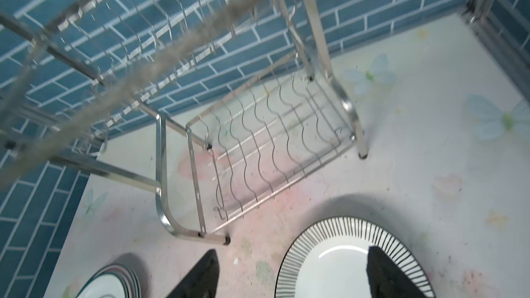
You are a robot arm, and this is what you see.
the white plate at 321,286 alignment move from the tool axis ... 48 mm to the right / 241 mm down
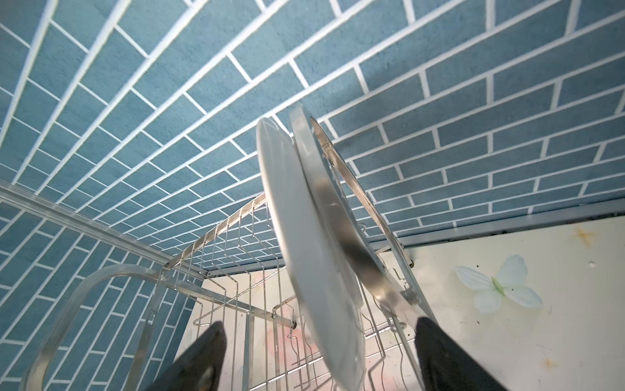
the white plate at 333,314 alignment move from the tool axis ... 7 mm to the right / 9 mm up
